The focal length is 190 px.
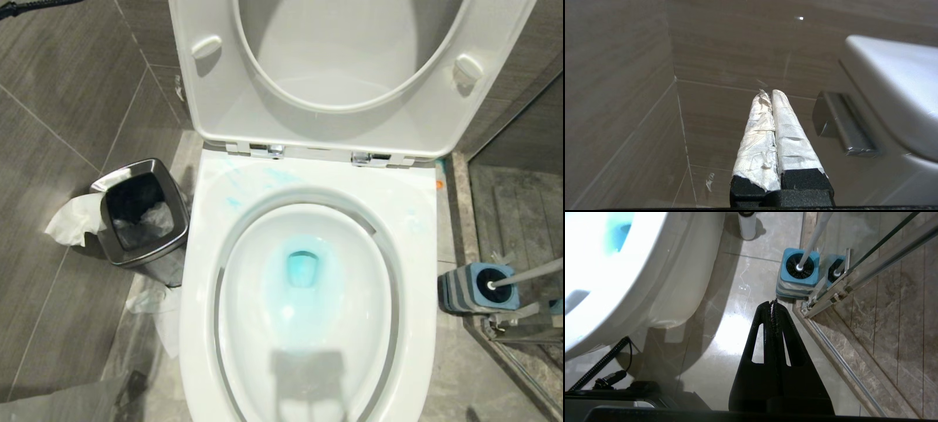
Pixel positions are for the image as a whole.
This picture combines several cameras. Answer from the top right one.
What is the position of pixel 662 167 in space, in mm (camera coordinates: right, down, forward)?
(-228, 147, 476)

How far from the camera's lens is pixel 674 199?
0.612m

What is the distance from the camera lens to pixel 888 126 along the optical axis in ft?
0.537

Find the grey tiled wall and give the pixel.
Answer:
[728,59]

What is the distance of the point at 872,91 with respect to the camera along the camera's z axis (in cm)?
18.8

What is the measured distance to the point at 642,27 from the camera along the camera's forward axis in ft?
1.045

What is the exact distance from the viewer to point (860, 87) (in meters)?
0.206

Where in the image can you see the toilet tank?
[890, 87]

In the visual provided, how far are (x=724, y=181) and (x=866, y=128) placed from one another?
673 millimetres

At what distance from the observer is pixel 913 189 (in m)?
0.157

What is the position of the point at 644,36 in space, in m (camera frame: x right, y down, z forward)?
(-0.188, -0.127, 0.328)

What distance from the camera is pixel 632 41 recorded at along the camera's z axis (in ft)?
0.983

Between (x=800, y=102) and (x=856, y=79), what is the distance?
0.268m

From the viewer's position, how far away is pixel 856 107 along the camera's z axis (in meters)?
0.206
